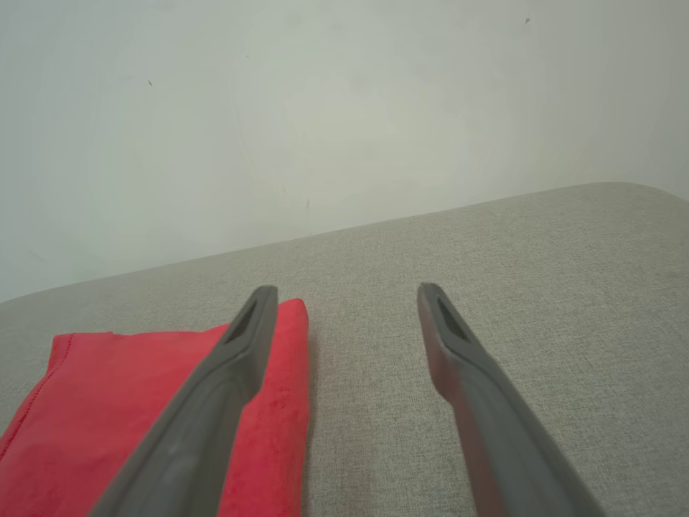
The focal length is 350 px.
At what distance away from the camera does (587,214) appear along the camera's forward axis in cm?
35.6

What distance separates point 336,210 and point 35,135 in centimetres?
53.4

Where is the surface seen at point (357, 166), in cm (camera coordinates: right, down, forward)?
(2.4, -15.4, 59.9)

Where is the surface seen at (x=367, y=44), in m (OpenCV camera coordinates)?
(0.035, -0.309, 0.525)

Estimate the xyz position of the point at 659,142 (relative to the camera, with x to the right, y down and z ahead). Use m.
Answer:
(0.510, -0.189, 0.538)

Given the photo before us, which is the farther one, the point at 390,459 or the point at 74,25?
the point at 74,25

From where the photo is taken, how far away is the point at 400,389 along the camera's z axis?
0.211 meters

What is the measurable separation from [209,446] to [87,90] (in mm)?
717

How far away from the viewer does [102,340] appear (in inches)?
10.65

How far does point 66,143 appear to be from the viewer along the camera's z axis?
2.048 feet

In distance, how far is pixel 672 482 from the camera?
0.135 m

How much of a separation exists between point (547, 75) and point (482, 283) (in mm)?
420

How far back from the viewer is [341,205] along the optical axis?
631mm

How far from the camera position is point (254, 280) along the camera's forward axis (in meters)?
0.379

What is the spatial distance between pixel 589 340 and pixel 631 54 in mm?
523

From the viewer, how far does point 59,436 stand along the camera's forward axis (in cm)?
19.2

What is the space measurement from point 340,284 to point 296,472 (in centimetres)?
18.1

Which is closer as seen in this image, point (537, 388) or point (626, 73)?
point (537, 388)

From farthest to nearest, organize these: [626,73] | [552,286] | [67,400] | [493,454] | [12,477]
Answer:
[626,73] > [552,286] > [67,400] > [12,477] > [493,454]

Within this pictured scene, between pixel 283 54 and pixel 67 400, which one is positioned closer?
pixel 67 400

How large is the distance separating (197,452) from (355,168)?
22.61 inches

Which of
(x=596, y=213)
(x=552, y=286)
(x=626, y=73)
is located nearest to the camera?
(x=552, y=286)

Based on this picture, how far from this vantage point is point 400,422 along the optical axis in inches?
7.54
